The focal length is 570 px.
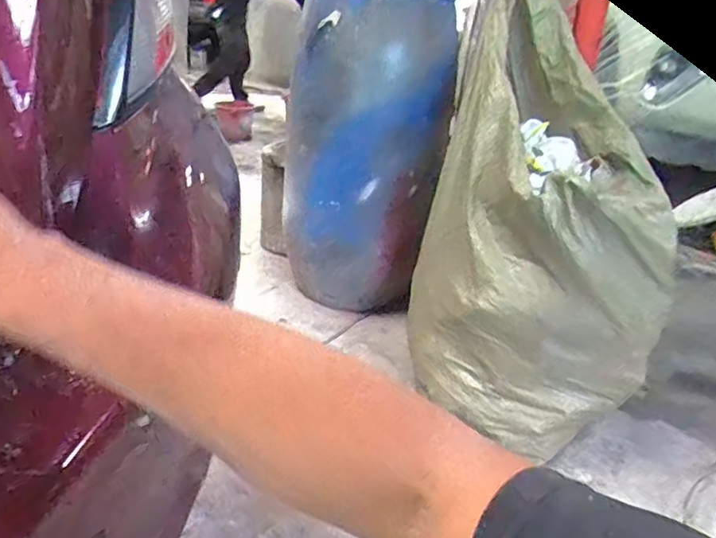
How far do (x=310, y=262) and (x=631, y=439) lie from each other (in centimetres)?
93.9

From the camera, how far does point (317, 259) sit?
164.3 centimetres

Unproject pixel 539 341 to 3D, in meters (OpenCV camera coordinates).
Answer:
(0.389, 0.155, 1.254)

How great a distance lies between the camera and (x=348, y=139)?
4.717ft

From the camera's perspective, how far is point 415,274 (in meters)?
1.418

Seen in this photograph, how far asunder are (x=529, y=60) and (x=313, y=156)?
567 millimetres

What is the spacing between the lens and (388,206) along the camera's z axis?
151.4cm

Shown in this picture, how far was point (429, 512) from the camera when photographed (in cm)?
26.8

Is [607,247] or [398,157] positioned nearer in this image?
[607,247]

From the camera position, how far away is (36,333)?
10.61 inches

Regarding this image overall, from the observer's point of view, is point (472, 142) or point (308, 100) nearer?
point (472, 142)

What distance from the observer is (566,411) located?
125.9 cm

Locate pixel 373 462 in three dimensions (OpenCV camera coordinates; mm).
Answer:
(7, 91, 274)

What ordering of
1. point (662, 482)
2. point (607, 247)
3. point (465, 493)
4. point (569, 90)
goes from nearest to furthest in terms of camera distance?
point (465, 493) < point (607, 247) < point (569, 90) < point (662, 482)

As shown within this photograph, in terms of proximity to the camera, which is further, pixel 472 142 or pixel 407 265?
pixel 407 265

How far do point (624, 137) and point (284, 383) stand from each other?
111.1cm

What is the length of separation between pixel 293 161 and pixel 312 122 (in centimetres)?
13.7

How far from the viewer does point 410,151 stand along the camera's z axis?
4.722ft

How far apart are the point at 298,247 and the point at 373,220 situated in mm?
277

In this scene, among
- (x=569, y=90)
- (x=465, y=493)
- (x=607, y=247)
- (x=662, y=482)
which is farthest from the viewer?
(x=662, y=482)

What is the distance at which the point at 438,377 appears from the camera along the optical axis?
131.2 cm

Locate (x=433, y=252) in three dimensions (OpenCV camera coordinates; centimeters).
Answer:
(16.8, -3.7, 128.2)

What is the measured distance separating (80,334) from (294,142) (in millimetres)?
1295
